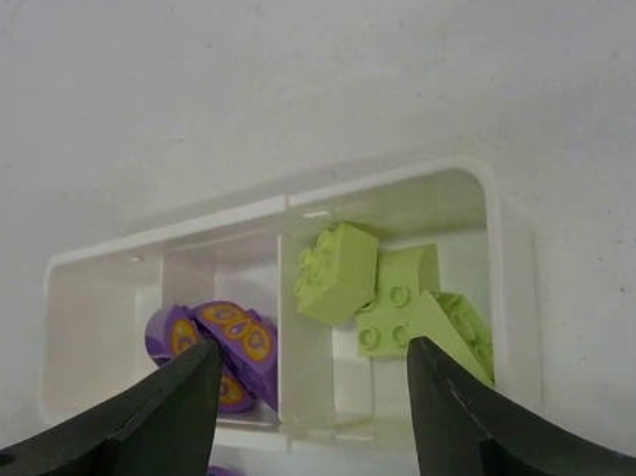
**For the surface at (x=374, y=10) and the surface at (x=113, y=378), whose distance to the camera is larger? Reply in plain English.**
The surface at (x=113, y=378) is further away.

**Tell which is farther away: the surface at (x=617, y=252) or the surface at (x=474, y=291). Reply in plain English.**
My answer is the surface at (x=474, y=291).

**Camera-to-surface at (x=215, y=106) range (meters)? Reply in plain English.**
0.369 m or so.

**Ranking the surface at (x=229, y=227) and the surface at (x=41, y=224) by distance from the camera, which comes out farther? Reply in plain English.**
The surface at (x=41, y=224).

